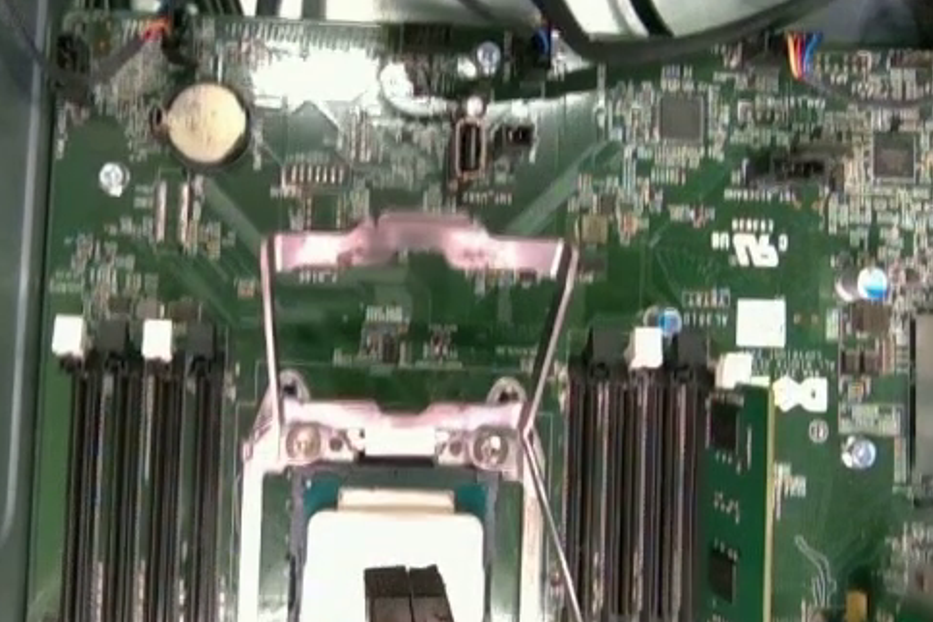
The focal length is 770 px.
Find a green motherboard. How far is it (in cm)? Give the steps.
Pixel: (754, 236)
Edges: (44, 374), (917, 376)
Size in the image = √((917 − 44)² + (376 − 374)²) = 873 px
Real size ≈ 22.6 cm
Distance from the camera = focal length × real size ÷ size in the image = 770 × 22.6 ÷ 873 = 19.9 cm
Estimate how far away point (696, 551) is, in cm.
18.9
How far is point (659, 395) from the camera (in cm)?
19.1
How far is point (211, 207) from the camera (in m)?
0.196
